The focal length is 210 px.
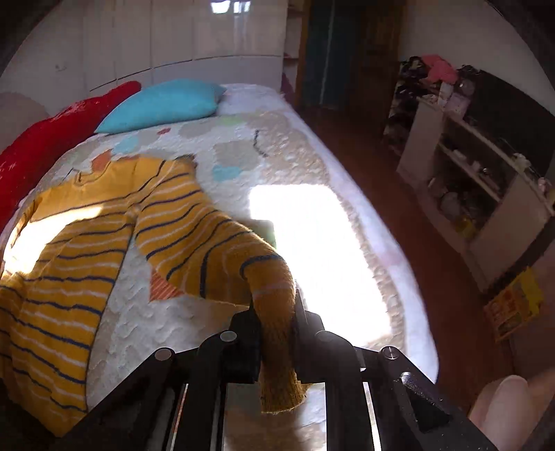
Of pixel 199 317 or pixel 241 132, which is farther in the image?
pixel 241 132

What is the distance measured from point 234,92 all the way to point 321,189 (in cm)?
91.4

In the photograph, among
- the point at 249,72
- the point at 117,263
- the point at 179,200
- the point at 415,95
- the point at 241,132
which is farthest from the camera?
the point at 249,72

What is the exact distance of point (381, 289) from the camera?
0.220 m

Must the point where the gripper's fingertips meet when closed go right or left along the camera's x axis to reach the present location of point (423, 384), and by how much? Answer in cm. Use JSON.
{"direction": "right", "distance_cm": 4.9}

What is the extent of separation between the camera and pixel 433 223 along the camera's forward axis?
3.719ft

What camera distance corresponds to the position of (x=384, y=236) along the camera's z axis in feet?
0.927

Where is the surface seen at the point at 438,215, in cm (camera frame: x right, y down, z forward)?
(107.9, -15.5, 108.7)

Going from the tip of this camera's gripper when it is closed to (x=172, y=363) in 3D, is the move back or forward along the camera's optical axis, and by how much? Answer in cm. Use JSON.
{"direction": "back", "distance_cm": 7.0}

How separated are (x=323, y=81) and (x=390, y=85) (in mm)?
1167

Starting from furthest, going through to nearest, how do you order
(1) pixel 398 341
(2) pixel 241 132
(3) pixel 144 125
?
(3) pixel 144 125, (2) pixel 241 132, (1) pixel 398 341

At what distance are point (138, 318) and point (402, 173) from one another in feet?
5.921

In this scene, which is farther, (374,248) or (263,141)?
(263,141)

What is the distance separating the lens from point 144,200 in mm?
284

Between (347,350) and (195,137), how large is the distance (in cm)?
52.6

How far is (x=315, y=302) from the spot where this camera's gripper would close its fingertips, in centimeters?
9.3

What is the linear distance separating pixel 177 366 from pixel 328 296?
7.03 inches

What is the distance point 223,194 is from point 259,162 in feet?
0.355

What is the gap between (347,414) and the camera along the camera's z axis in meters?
0.041

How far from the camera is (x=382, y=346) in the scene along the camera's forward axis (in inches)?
6.91

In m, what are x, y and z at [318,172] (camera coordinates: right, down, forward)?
(0.079, -0.118, 0.362)

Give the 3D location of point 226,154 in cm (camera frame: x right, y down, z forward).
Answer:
(-9.5, -17.0, 39.8)

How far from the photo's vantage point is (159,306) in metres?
0.193

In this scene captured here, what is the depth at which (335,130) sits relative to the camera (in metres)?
2.027

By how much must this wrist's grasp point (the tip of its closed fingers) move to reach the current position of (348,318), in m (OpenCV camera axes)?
(0.074, 0.044, 0.067)

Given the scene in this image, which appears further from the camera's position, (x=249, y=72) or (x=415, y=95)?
(x=249, y=72)

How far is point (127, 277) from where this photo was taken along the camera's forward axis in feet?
0.696
